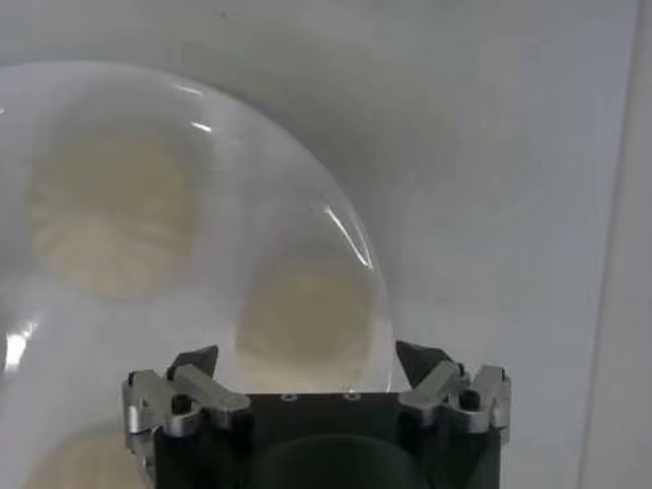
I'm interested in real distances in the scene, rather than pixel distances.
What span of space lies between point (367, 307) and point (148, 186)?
145 mm

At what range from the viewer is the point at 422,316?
0.986 feet

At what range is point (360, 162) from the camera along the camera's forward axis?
28.1 cm

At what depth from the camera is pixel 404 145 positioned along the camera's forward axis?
0.292 metres

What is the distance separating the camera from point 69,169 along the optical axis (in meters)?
0.214

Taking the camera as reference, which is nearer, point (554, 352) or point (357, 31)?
point (357, 31)

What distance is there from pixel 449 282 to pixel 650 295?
189mm

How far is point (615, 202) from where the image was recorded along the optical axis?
35.5 centimetres

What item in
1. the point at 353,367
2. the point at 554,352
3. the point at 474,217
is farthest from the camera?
the point at 554,352

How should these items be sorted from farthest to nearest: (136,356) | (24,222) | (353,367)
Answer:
(353,367)
(136,356)
(24,222)

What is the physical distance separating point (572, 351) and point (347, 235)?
0.215 meters

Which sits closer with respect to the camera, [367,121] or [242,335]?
[242,335]

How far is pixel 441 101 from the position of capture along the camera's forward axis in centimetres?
30.0

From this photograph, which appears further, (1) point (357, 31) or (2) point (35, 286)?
(1) point (357, 31)

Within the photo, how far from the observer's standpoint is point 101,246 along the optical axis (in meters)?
0.224

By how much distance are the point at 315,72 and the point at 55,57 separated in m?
0.144

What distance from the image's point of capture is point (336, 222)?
0.258m

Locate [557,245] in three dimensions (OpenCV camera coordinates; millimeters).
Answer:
(171, 1, 338)

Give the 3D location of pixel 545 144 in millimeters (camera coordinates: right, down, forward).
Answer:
(158, -73, 331)

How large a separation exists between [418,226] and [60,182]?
0.706 ft

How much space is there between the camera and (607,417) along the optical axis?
1.190 feet

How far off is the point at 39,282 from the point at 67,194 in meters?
0.048

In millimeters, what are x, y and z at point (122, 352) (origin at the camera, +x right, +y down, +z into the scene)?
(-112, 60, 231)
